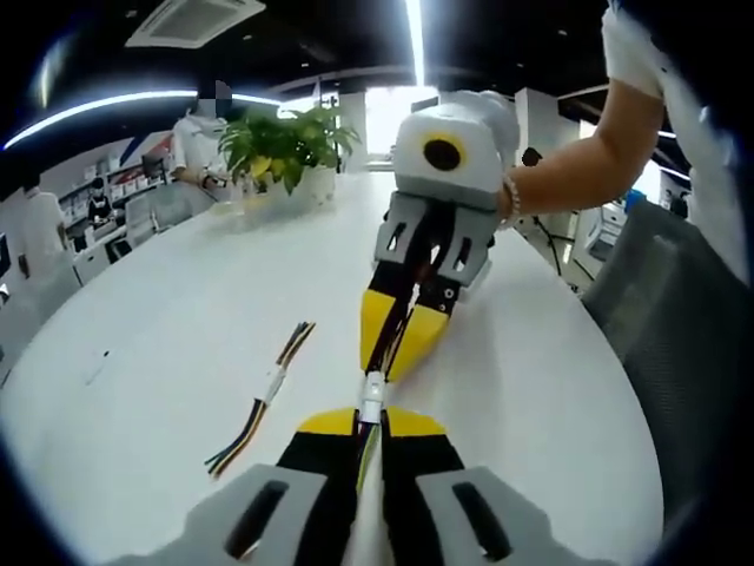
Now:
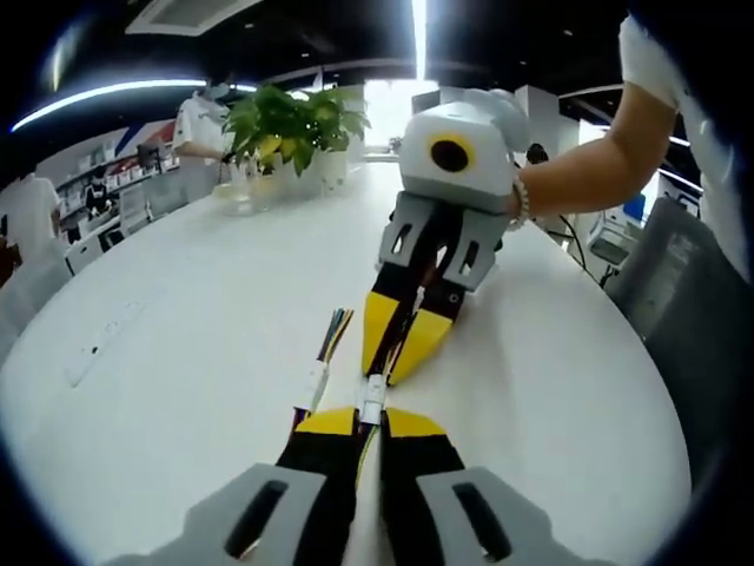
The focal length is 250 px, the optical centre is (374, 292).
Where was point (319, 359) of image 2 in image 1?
[278, 362]
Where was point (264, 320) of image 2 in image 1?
[243, 330]
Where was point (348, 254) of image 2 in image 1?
[322, 270]
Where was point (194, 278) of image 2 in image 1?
[191, 293]
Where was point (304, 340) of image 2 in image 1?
[271, 347]
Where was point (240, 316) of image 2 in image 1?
[225, 327]
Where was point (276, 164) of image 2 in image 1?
[268, 182]
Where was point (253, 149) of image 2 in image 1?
[249, 167]
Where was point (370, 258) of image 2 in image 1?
[341, 274]
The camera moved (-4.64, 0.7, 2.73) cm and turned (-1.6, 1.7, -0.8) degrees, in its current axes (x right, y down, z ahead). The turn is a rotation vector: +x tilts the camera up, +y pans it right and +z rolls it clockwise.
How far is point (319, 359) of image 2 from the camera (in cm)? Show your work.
In image 1: (278, 362)
Lens distortion: too large to triangulate
Estimated depth: about 15.2 cm
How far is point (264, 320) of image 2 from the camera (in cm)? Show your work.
In image 1: (243, 330)
Lens distortion: too large to triangulate
Estimated depth: about 19.2 cm
